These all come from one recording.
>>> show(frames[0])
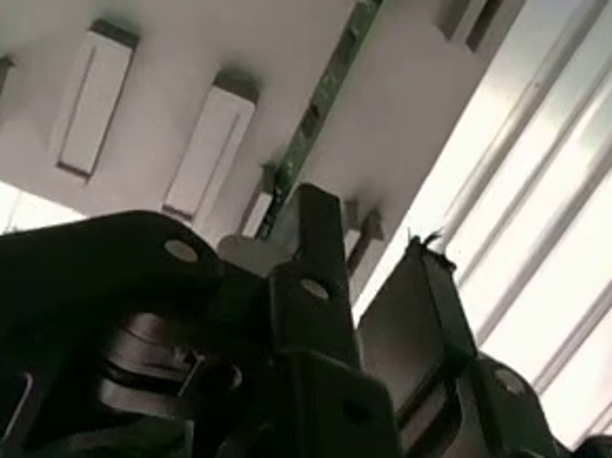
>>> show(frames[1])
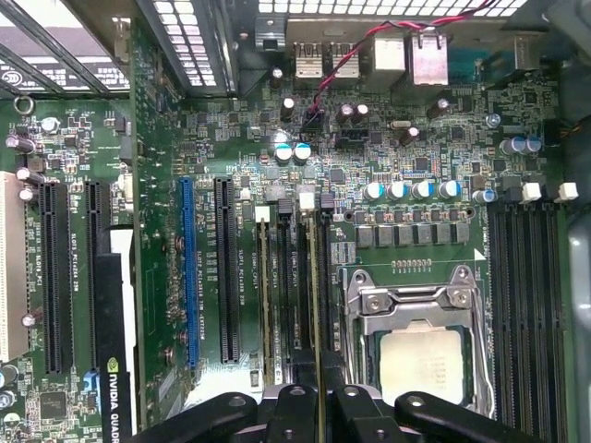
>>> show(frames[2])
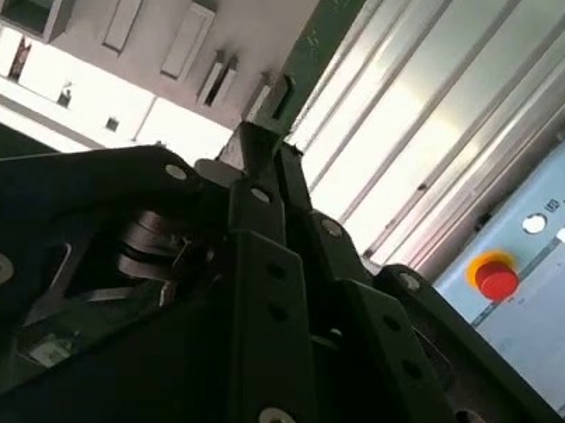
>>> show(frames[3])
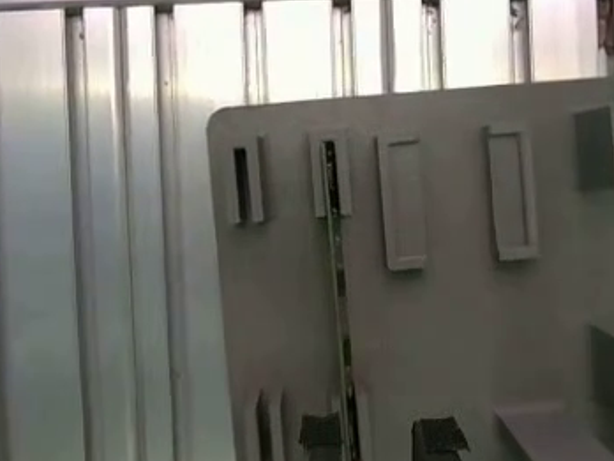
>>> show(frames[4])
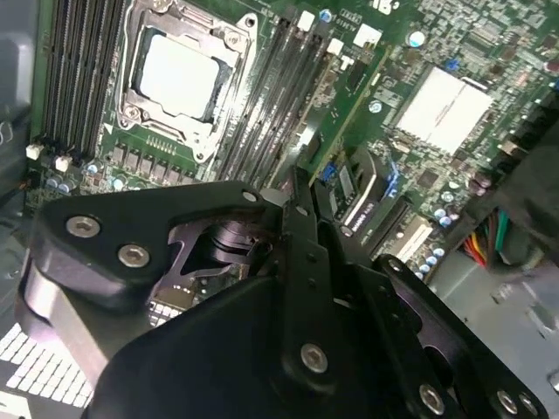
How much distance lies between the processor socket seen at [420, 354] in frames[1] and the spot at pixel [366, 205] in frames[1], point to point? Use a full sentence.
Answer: The distance separating the processor socket seen at [420, 354] in frames[1] and the spot at pixel [366, 205] in frames[1] is roughly 8.1 cm.
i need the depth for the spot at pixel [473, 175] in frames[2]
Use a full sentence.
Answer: The depth of the spot at pixel [473, 175] in frames[2] is 45.5 cm.
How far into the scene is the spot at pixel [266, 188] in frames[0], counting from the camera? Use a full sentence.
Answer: The estimated depth of the spot at pixel [266, 188] in frames[0] from the camera is 31.7 cm.
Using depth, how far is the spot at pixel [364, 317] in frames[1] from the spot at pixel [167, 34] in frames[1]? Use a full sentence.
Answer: A straight line from the spot at pixel [364, 317] in frames[1] to the spot at pixel [167, 34] in frames[1] would be 14.9 cm long.
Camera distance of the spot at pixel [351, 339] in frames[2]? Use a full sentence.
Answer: The depth of the spot at pixel [351, 339] in frames[2] is 9.5 cm.
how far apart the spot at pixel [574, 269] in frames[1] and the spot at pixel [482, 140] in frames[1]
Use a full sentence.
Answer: Measured point to point, the spot at pixel [574, 269] in frames[1] and the spot at pixel [482, 140] in frames[1] are 8.8 cm apart.
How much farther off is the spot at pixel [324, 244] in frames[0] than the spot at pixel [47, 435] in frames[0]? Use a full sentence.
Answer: Along the optical axis, the spot at pixel [324, 244] in frames[0] is offset behind the spot at pixel [47, 435] in frames[0] by 4.0 cm.
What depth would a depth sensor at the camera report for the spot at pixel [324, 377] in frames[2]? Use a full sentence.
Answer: Along the camera's viewing axis, the spot at pixel [324, 377] in frames[2] is 8.9 cm out.
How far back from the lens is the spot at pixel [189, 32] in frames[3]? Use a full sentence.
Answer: The spot at pixel [189, 32] in frames[3] has a depth from the camera of 30.8 cm.
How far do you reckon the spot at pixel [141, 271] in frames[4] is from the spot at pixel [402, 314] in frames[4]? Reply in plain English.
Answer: Straight-line distance, the spot at pixel [141, 271] in frames[4] to the spot at pixel [402, 314] in frames[4]: 6.3 cm.
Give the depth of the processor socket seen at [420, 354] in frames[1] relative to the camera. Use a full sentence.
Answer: The processor socket seen at [420, 354] in frames[1] is at a depth of 18.5 cm.
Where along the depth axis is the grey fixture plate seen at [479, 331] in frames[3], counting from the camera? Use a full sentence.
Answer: The camera's distance to the grey fixture plate seen at [479, 331] in frames[3] comes out to 30.7 cm.
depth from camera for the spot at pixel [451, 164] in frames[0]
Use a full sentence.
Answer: The image puts the spot at pixel [451, 164] in frames[0] at a depth of 33.5 cm.
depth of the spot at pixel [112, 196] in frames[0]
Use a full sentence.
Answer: From where the picture was taken, the spot at pixel [112, 196] in frames[0] is about 33.2 cm away.
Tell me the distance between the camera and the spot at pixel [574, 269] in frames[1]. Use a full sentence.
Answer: Seen from the camera, the spot at pixel [574, 269] in frames[1] lies at a depth of 19.9 cm.
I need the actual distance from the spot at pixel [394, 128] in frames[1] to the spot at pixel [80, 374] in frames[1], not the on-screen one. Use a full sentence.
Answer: As the crow flies, the spot at pixel [394, 128] in frames[1] to the spot at pixel [80, 374] in frames[1] is 20.1 cm.
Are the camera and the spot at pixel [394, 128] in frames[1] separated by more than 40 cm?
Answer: Nope.
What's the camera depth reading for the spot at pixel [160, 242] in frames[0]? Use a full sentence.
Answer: From where the picture was taken, the spot at pixel [160, 242] in frames[0] is about 11.1 cm away.
